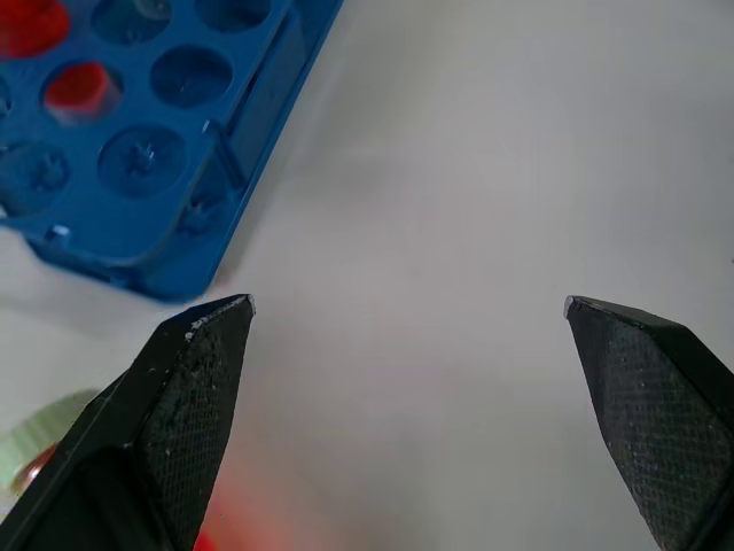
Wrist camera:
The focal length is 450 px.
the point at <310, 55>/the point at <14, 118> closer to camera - the point at <14, 118>
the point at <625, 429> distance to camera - 3 inches
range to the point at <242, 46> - 6 inches
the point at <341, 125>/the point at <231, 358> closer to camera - the point at <231, 358>
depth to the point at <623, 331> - 3 inches
